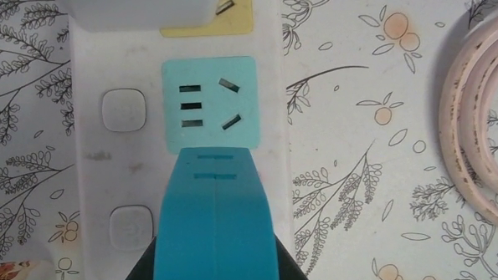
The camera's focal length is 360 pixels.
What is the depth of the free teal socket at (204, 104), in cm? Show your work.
Actual span ≈ 3.4 cm
Opposite edges: (164, 107), (258, 101)
Span in pixels = √((258 − 164)² + (107 − 101)²) = 94 px
Distance from the camera = focal length × actual span / span in pixels = 360 × 3.4 / 94 = 13.0 cm
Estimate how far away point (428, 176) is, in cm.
16.8
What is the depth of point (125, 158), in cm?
12.9
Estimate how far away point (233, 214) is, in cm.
5.8
